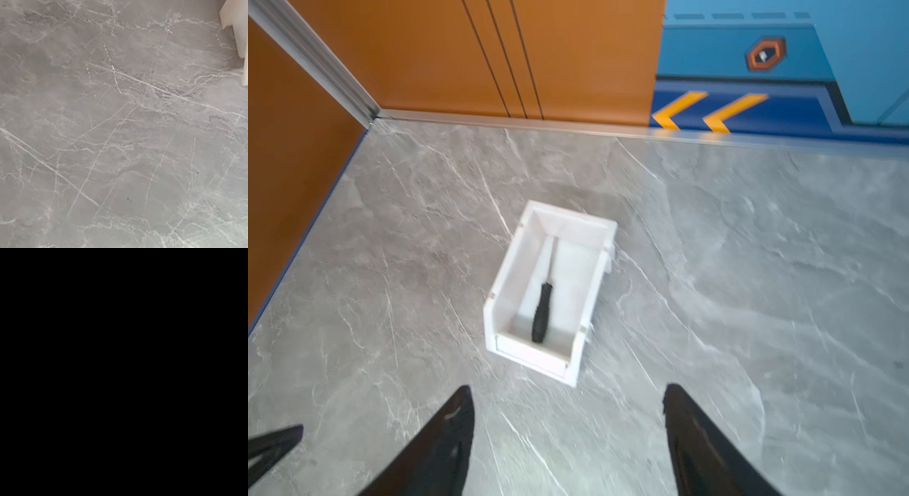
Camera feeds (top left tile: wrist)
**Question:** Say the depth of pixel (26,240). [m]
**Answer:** 0.277

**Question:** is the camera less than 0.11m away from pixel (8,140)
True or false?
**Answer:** false

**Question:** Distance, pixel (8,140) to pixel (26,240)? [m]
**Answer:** 0.075

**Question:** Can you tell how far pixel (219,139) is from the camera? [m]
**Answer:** 0.272

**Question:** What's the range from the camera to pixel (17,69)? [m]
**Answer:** 0.286

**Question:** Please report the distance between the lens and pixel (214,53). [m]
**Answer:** 0.277

